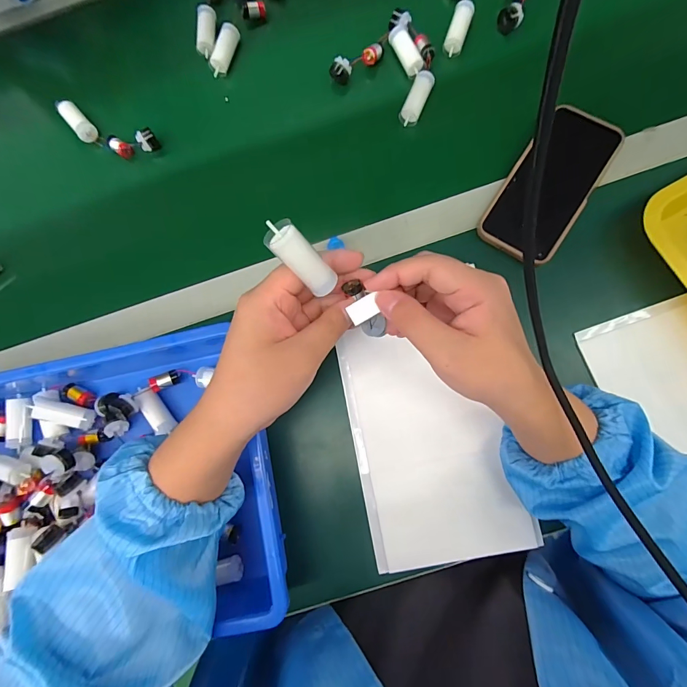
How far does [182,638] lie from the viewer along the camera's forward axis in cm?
25.6

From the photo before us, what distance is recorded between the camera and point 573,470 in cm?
25.7

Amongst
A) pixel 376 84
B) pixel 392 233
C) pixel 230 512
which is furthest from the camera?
pixel 376 84

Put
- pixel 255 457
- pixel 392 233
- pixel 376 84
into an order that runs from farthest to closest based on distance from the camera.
pixel 376 84
pixel 392 233
pixel 255 457

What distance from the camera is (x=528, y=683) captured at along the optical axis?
0.21 meters

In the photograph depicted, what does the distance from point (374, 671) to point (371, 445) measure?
16.1 centimetres

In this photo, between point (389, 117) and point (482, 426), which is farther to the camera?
point (389, 117)

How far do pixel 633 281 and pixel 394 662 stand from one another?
0.38 meters

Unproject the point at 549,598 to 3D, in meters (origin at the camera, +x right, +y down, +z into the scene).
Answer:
(0.158, 0.196, 0.282)

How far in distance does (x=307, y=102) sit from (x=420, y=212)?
202mm

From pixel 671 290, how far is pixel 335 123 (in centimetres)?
39.0

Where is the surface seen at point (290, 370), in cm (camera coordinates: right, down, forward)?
(-3.5, 1.8, 23.8)

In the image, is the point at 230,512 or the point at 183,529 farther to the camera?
the point at 230,512

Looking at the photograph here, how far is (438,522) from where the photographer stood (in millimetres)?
343

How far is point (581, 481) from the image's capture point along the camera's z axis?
0.825ft

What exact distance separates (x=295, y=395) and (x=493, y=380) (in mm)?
131

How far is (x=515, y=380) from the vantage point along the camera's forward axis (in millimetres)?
239

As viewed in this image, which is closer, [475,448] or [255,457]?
[255,457]

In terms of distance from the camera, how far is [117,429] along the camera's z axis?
0.35 meters

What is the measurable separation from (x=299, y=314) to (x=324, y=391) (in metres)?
0.11

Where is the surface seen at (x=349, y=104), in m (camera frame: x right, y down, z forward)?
(0.008, -0.282, 0.433)

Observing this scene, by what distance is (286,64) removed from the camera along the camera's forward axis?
43.6cm

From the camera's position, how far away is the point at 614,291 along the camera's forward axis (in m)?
0.35
